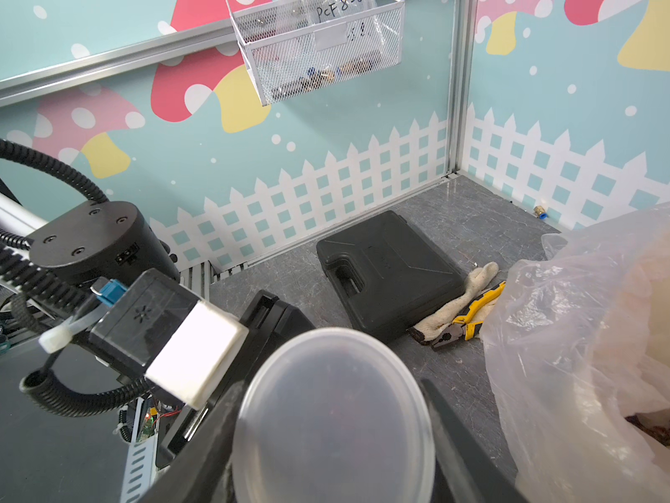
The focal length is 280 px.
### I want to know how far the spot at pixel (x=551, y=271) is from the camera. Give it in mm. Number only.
180

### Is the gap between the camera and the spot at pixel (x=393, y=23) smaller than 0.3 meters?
no

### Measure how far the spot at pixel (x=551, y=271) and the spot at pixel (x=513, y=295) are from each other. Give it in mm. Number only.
26

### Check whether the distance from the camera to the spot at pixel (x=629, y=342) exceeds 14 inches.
no

